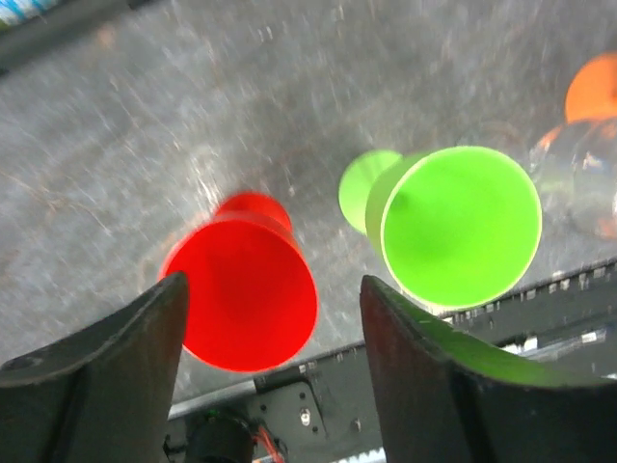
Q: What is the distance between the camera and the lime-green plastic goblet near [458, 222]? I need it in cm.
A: 27.7 cm
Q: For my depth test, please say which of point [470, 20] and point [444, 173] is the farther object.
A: point [470, 20]
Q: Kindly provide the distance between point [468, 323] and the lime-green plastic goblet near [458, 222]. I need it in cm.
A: 17.2 cm
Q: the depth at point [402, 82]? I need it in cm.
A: 35.8 cm
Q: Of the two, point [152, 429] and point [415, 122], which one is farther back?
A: point [415, 122]
